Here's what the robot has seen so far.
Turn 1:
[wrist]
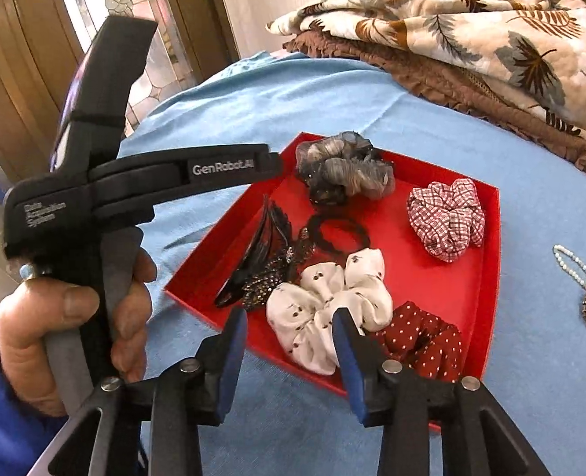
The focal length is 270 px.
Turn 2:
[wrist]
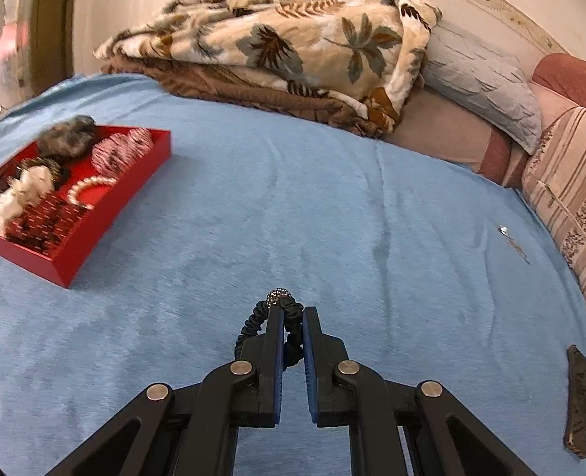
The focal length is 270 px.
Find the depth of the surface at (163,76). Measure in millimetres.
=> 519 millimeters
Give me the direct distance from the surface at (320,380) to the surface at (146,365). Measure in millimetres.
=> 129 millimeters
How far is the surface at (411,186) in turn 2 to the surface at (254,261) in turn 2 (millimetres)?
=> 296 millimeters
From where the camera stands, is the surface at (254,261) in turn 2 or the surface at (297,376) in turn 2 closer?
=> The surface at (297,376) in turn 2
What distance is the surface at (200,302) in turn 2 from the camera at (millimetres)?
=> 189 millimeters
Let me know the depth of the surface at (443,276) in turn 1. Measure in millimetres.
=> 207 millimeters
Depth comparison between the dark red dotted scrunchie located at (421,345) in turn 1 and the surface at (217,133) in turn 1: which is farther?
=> The surface at (217,133) in turn 1
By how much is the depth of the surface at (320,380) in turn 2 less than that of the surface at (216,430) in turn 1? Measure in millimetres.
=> 79 millimeters
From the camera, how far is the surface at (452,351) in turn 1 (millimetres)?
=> 142 millimeters
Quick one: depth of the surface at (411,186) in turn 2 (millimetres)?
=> 397 millimeters
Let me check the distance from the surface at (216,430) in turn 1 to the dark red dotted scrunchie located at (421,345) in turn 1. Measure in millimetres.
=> 155 millimeters
